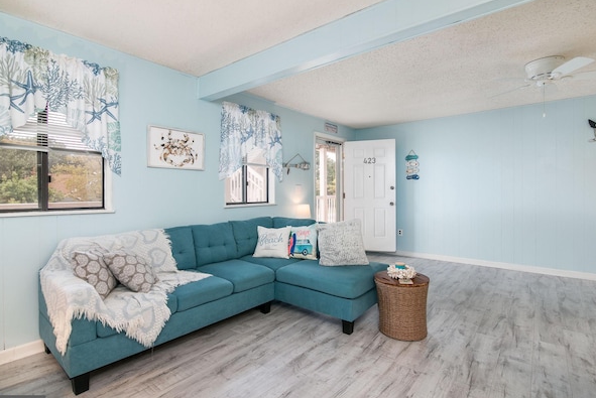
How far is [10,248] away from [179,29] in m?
2.08

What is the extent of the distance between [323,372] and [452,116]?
15.5 ft

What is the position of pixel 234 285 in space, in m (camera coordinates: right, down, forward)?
(-0.56, 0.76, 2.63)

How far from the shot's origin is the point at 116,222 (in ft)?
9.09

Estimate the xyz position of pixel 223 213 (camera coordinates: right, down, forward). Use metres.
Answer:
(-0.93, 0.18, 3.75)

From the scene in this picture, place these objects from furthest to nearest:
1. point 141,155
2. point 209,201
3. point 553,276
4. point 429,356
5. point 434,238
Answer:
point 434,238 > point 553,276 > point 209,201 > point 141,155 > point 429,356

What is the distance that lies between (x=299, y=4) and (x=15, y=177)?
2482mm

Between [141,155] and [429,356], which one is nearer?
[429,356]

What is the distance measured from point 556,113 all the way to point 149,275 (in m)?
5.55

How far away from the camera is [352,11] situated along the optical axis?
2.18 meters

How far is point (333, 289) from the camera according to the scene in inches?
102

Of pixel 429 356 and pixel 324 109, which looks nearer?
pixel 429 356

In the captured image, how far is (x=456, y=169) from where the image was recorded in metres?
5.12

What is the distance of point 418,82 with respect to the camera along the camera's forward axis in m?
3.52

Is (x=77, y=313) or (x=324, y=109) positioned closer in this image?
(x=77, y=313)

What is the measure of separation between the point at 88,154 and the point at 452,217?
5.20 metres

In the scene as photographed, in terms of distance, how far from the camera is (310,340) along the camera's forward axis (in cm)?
248

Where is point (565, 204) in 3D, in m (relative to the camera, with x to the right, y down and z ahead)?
(3.79, 0.07, 4.25)

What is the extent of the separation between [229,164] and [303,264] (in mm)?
1572

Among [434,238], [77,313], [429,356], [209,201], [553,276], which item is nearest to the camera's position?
[77,313]

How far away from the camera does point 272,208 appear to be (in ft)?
14.5

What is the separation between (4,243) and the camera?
219 centimetres

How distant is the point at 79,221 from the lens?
2546mm
